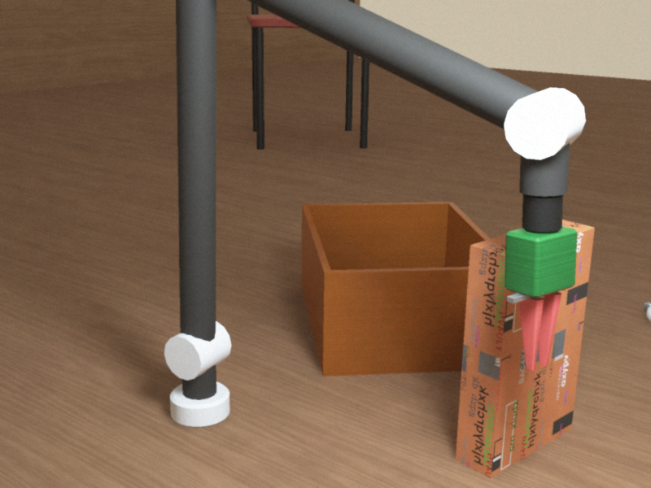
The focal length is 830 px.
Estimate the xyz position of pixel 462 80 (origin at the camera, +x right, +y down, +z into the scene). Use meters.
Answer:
(0.138, -0.164, 0.832)

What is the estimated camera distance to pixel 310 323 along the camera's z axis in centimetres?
147.6

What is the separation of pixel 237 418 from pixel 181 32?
525 millimetres

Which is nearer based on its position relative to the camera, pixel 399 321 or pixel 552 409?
pixel 552 409

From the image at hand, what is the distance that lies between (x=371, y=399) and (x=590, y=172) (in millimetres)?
1757

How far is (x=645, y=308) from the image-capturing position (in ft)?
4.993

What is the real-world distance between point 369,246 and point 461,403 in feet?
2.105

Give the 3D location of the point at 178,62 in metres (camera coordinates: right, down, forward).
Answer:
(-0.177, -0.219, 0.997)

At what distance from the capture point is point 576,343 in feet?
3.574

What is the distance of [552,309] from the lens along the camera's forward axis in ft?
2.854

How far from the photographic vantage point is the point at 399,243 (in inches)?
64.69

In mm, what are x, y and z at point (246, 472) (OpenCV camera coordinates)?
(-97, 284, 1026)

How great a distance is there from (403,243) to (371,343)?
0.411 metres

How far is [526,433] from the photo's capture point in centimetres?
105.4

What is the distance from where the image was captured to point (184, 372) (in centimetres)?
111.1

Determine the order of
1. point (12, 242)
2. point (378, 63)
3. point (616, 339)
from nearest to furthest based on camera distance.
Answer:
point (378, 63)
point (616, 339)
point (12, 242)

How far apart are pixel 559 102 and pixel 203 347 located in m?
0.566

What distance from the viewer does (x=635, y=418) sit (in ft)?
3.832

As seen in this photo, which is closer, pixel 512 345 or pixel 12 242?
pixel 512 345

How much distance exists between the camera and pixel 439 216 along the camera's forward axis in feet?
5.365

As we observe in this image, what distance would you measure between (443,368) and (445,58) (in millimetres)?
601

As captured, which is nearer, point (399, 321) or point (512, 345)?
point (512, 345)

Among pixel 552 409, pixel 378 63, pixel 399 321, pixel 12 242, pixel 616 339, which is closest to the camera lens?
pixel 378 63
